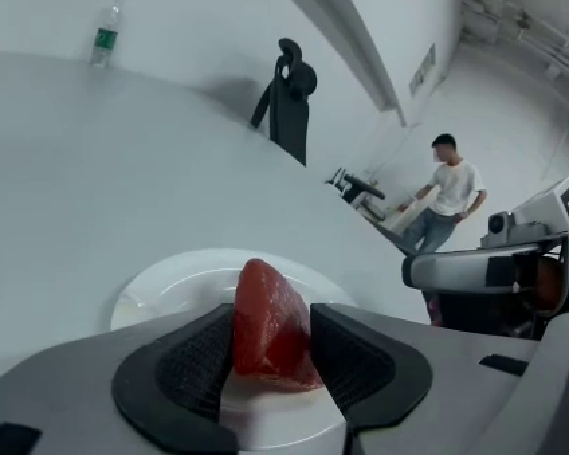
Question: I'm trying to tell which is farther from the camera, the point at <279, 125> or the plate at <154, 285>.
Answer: The point at <279, 125>

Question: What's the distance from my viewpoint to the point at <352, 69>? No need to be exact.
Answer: 115 centimeters

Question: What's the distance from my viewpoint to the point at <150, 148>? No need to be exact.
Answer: 22 centimeters

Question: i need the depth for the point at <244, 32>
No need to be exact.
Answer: 61 centimeters

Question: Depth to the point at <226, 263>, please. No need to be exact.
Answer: 14 centimeters

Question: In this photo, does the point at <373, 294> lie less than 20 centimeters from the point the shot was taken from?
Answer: No

